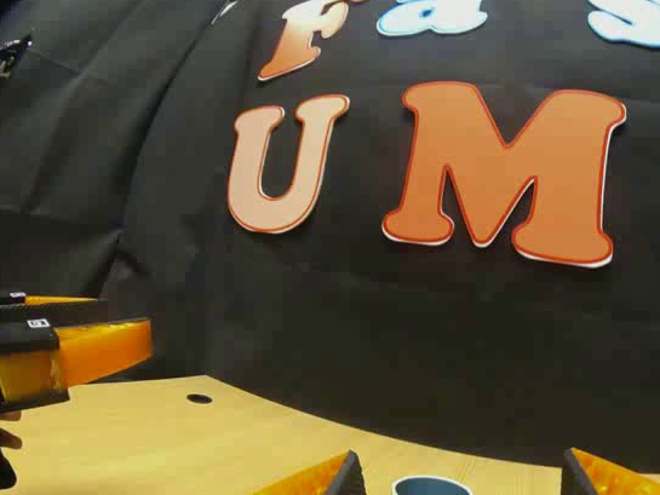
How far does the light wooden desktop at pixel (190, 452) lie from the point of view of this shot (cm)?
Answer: 43.2
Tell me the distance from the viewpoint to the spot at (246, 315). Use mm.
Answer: 796
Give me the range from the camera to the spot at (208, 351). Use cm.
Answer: 86.8
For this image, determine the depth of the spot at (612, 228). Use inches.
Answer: 17.3
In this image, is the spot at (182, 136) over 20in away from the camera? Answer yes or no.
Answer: yes
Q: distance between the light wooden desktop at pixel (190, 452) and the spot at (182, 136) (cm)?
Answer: 77.7
